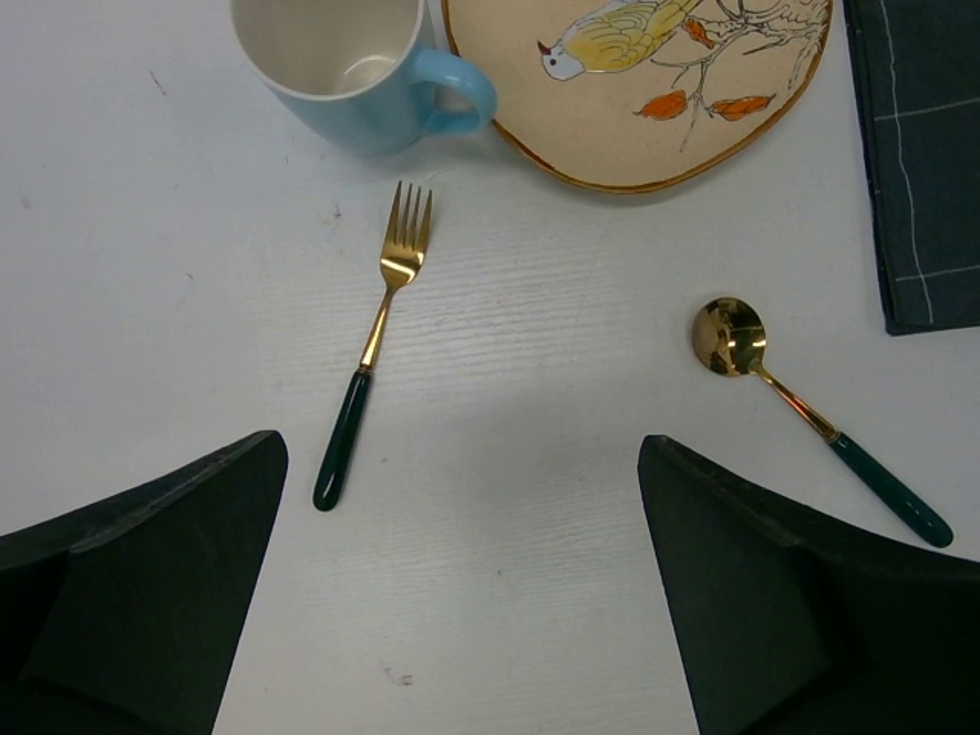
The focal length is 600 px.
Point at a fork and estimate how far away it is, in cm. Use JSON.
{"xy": [406, 238], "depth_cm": 33.8}
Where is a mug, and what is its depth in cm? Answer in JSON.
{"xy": [356, 68], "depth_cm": 33.7}
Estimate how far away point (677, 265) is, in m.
0.332
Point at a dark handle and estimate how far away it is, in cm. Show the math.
Pixel: (890, 489)
Edge pixels: (839, 437), (946, 544)
Span in pixels = sqrt((946 - 839)^2 + (544 - 437)^2) = 151 px
Actual span: about 8.2 cm
Depth = focal length * actual span / span in pixels = 600 * 8.2 / 151 = 32.6 cm
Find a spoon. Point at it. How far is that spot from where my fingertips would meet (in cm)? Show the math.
Where the fingertips would meet: pixel (461, 445), depth: about 14.9 cm
Spoon: pixel (729, 333), depth: about 31.7 cm
Ahead = object depth - fingertip depth = 31.7 - 14.9 = 16.8 cm
Right of the fingertips: about 13.6 cm
Down from the fingertips: about -4.0 cm
Straight-line distance = sqrt(ahead^2 + right^2 + down^2) = sqrt(16.8^2 + 13.6^2 + (-4.0)^2) = 22.0 cm
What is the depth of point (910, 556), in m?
0.074
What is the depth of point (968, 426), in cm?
32.6
